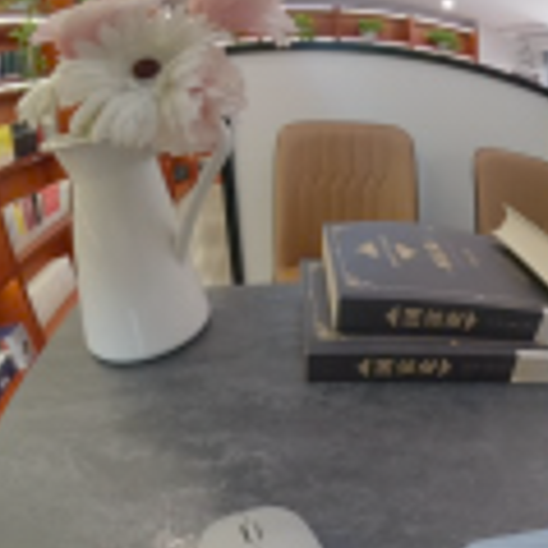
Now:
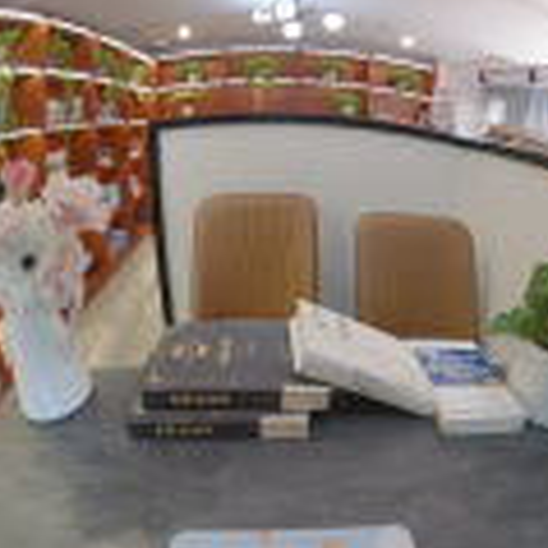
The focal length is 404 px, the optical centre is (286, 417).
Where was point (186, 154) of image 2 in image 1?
[259, 80]
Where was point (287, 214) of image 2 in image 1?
[382, 145]
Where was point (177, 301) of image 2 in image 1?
[247, 249]
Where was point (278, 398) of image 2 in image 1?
[536, 324]
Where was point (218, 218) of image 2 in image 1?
[304, 145]
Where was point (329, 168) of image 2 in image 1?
[420, 103]
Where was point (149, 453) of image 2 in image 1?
[351, 406]
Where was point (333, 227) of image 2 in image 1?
[426, 167]
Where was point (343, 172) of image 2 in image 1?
[435, 109]
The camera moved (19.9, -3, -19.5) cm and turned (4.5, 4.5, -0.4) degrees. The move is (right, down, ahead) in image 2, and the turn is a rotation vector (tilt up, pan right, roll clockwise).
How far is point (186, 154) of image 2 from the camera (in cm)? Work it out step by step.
In image 1: (259, 80)
Lens distortion: too large to triangulate
Estimated depth ≈ 115.1 cm
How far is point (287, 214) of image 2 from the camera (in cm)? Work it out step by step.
In image 1: (382, 145)
Lens distortion: too large to triangulate
Estimated depth ≈ 120.1 cm
